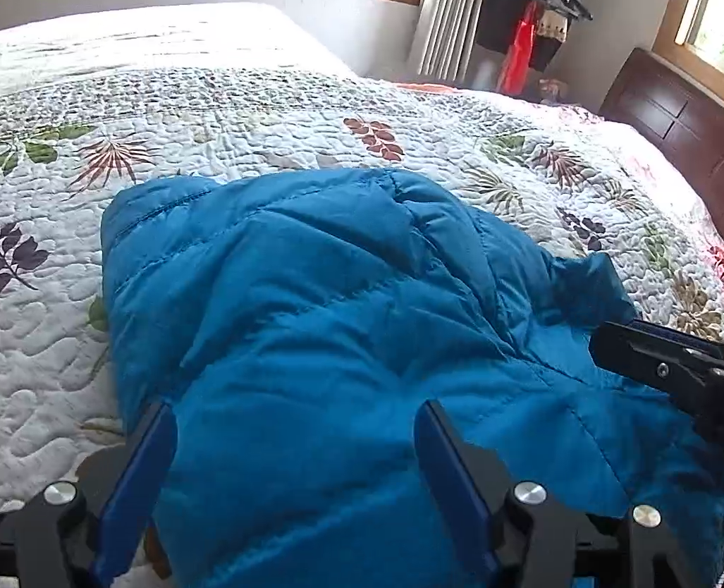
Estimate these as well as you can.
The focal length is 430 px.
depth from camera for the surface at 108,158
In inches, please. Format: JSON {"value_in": 13.3}
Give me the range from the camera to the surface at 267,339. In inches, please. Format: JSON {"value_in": 5.7}
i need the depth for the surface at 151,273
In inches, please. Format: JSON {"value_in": 6.8}
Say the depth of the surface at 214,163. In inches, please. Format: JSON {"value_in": 14.3}
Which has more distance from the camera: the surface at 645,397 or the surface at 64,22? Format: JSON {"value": "surface at 64,22"}
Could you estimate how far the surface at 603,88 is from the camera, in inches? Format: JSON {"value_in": 84.1}
